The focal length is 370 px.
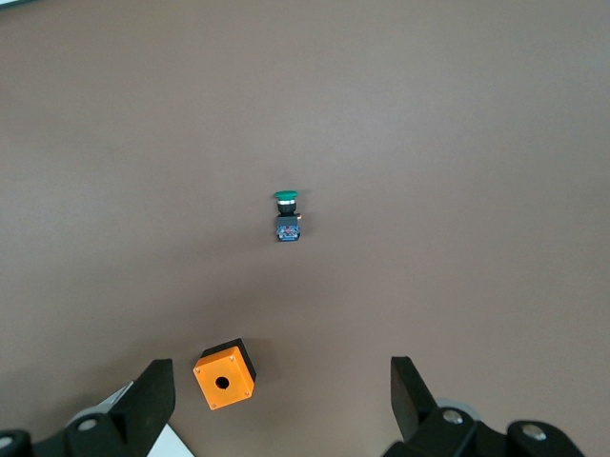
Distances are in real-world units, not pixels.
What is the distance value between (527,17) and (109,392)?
0.937 m

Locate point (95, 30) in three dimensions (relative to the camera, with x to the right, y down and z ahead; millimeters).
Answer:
(-327, -309, 565)

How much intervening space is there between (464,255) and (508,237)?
7.8 cm

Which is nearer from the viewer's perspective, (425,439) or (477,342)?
(425,439)

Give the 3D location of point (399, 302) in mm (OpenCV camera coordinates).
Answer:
(159, 124, 632)

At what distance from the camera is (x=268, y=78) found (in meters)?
0.574

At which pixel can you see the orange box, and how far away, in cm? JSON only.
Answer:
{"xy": [224, 373], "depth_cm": 59.2}

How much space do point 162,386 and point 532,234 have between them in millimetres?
641

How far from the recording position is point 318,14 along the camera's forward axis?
557mm

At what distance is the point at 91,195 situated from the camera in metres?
0.608

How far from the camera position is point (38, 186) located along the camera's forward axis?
0.605 meters

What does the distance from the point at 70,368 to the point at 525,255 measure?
2.698 ft

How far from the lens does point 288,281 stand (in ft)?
2.061

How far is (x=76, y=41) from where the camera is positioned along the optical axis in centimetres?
56.8

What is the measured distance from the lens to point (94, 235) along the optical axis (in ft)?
2.030

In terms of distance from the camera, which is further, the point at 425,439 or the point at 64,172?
the point at 64,172

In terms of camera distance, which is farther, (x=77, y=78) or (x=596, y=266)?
(x=596, y=266)

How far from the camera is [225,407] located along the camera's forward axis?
0.667m
